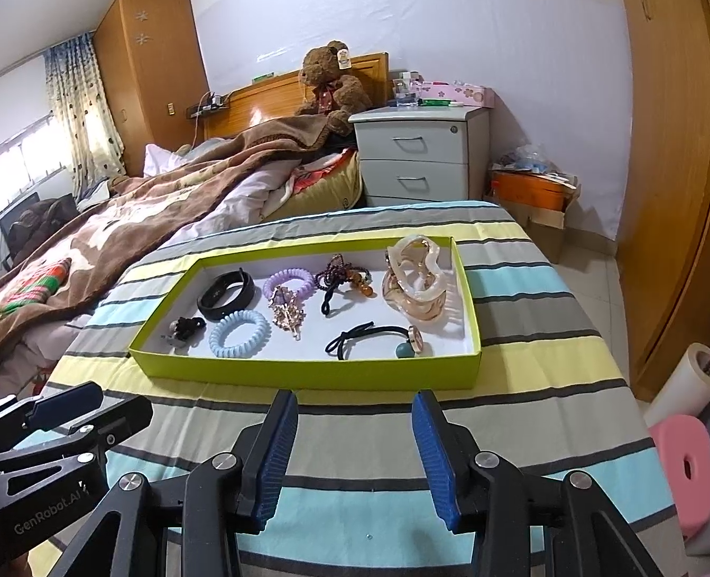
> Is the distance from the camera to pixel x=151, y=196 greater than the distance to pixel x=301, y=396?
Yes
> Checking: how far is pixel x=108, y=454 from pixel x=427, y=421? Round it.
Looks like 0.25m.
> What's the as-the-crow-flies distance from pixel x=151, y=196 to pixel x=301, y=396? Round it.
Just about 1.51m.
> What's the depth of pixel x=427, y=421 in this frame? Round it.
Roughly 0.09m from the viewpoint.
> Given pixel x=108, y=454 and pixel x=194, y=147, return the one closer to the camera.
The closer one is pixel x=108, y=454.
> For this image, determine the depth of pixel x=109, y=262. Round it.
It's roughly 0.61m from the lens.
